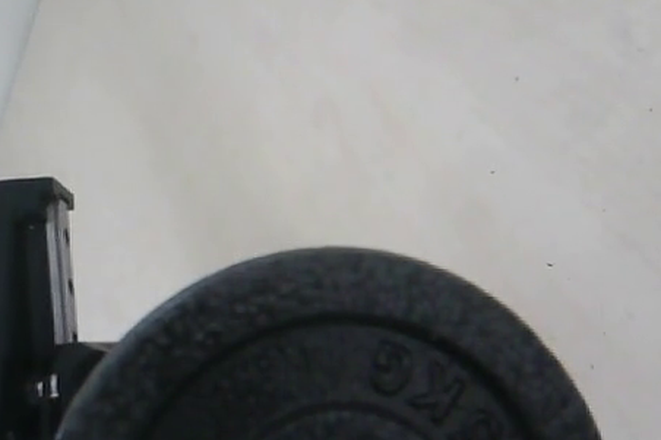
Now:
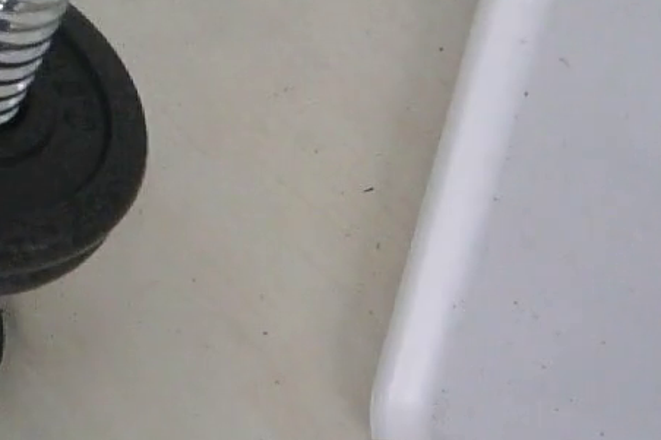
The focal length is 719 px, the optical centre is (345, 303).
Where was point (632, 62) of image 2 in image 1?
out of view
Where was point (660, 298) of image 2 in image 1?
out of view
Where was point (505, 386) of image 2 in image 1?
out of view
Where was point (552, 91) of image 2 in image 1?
out of view
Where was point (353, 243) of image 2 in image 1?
out of view
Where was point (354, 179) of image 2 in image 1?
out of view
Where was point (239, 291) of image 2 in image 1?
out of view
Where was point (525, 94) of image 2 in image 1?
out of view
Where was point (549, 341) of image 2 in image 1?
out of view
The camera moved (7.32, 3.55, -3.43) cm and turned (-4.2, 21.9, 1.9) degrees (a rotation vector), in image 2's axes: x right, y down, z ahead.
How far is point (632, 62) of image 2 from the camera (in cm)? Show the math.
Same point in image 1: out of view, so can't triangulate
Depth ≈ 21.2 cm
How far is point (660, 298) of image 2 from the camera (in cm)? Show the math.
Same point in image 1: out of view, so can't triangulate
Depth ≈ 21.0 cm
